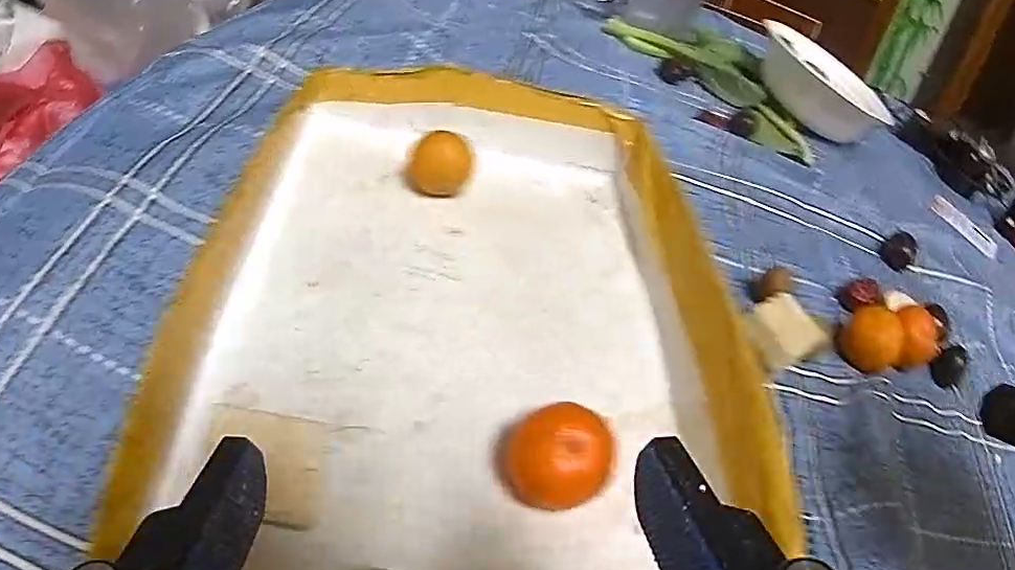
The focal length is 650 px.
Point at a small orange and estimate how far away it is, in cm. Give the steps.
Location: (438, 162)
Opposite edges: (428, 197), (452, 132)
Size in pixels = √((452 − 428)² + (197 − 132)²) = 69 px
Physical size ≈ 3.4 cm
Depth = focal length × physical size / size in pixels = 650 × 3.4 / 69 = 32.0 cm
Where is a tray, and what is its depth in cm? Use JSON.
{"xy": [695, 303], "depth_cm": 25.2}
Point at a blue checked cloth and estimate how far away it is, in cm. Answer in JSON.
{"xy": [57, 241], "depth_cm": 23.0}
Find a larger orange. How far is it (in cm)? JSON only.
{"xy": [558, 455], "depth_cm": 19.3}
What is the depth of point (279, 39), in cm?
39.7
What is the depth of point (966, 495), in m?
0.24
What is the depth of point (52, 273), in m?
0.22
